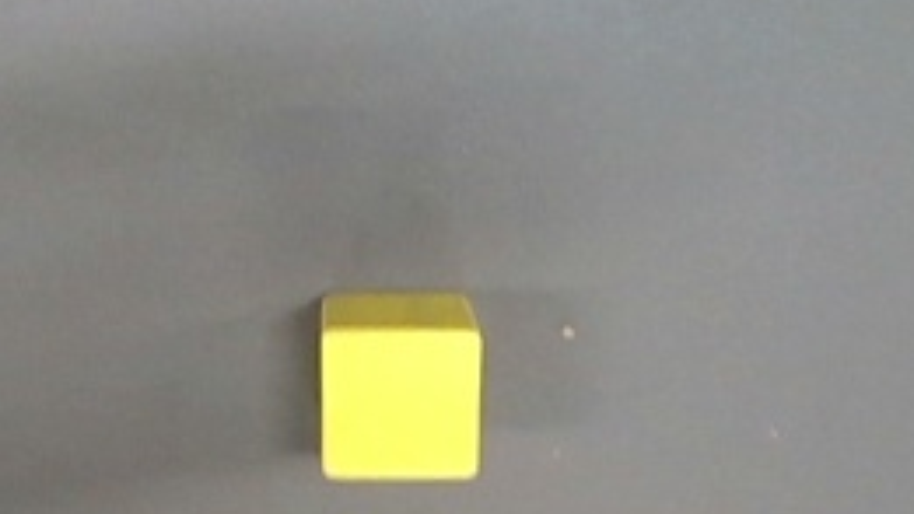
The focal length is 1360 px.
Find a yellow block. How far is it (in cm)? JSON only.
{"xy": [400, 354], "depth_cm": 41.8}
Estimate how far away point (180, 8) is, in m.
0.432
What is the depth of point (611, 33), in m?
0.427
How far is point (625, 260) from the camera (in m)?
0.451
